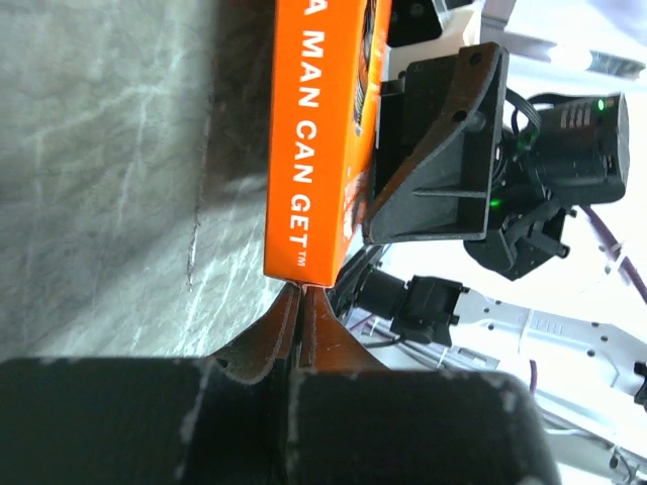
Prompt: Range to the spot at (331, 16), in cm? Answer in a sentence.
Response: Along the camera's viewing axis, the spot at (331, 16) is 10.7 centimeters out.

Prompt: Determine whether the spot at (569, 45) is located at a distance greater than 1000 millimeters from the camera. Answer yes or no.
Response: No

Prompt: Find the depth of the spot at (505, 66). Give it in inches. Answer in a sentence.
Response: In camera coordinates, the spot at (505, 66) has a depth of 8.1 inches.

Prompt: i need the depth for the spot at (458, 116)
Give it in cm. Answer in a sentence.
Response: The camera is separated from the spot at (458, 116) by 19.6 centimeters.

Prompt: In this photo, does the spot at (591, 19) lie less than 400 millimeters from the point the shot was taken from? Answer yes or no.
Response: No

